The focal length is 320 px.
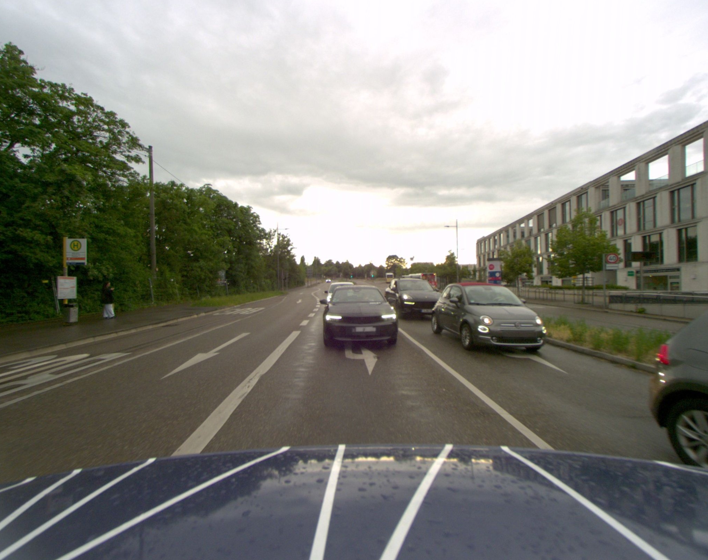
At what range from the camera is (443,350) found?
764 centimetres

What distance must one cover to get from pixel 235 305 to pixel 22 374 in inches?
653

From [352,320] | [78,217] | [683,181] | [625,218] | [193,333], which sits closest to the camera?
[352,320]

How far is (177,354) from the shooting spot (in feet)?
26.0

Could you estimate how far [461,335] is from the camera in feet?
24.2

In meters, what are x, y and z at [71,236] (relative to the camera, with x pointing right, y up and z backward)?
(-12.42, 1.89, -13.44)

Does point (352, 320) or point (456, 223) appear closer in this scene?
point (352, 320)

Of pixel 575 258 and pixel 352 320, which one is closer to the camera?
pixel 352 320

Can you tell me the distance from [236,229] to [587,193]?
4909cm

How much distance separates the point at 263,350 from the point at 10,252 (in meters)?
11.4

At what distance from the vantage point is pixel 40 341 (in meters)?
9.23

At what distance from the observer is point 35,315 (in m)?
13.1

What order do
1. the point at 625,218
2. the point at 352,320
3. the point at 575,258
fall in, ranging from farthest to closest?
1. the point at 625,218
2. the point at 575,258
3. the point at 352,320

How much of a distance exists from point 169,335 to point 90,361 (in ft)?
11.8

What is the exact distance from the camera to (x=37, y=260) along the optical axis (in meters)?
11.6

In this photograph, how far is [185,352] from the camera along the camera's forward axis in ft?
26.1

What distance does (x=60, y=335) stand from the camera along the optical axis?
10.2 m

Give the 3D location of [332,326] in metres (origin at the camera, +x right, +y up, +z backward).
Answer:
(-0.53, -1.12, -7.45)

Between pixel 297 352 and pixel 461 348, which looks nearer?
pixel 461 348

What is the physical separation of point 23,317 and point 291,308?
41.9ft

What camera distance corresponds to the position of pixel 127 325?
12458mm

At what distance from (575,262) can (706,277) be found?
17.0 metres

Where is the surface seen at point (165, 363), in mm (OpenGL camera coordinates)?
(-4259, -1866, -6901)
